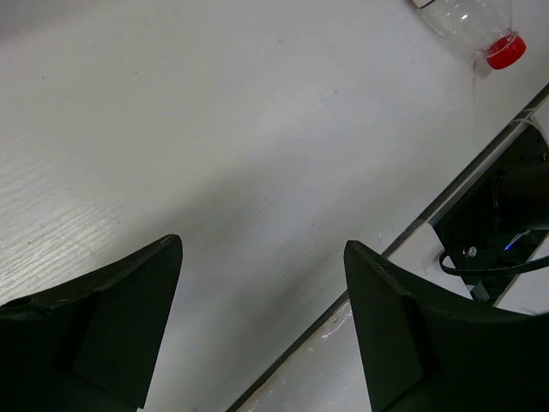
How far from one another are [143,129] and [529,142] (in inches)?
15.80

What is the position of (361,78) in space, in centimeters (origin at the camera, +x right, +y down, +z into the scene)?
(7.8, -11.7, 30.0)

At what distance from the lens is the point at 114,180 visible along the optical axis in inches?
8.43

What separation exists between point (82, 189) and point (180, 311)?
9.9cm

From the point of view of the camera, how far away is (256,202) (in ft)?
0.821

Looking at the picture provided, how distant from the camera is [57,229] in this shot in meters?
0.200

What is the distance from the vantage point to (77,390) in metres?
0.076

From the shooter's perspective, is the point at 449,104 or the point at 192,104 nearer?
the point at 192,104

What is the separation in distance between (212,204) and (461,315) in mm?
191

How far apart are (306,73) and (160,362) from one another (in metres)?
0.241

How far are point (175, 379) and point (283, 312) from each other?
86 mm

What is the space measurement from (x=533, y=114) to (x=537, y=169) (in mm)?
120

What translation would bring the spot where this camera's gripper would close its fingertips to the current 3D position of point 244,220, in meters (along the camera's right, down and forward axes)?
(-0.016, -0.009, 0.096)

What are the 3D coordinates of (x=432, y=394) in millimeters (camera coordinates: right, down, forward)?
(34, 39, 71)

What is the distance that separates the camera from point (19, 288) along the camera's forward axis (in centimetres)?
18.9

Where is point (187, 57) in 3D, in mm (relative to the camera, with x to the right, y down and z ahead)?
(-62, -108, 240)

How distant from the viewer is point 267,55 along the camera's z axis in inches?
10.44

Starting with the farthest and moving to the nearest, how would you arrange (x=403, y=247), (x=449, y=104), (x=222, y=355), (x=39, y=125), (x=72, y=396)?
(x=449, y=104)
(x=403, y=247)
(x=222, y=355)
(x=39, y=125)
(x=72, y=396)

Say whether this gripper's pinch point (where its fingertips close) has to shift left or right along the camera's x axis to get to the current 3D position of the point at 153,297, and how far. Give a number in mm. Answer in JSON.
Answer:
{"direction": "left", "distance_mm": 37}

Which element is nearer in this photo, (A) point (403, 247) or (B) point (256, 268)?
(B) point (256, 268)

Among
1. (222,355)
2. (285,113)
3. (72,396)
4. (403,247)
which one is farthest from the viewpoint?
(403,247)

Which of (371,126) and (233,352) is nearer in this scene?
(233,352)

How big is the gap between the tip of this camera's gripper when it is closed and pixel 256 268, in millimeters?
100

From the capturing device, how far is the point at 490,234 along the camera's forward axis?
1.084 feet

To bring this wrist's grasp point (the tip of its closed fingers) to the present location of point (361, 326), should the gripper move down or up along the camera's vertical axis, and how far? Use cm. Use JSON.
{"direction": "down", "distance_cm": 2.5}

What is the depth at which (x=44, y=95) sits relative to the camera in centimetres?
20.3

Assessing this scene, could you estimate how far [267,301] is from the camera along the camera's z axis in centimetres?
24.6
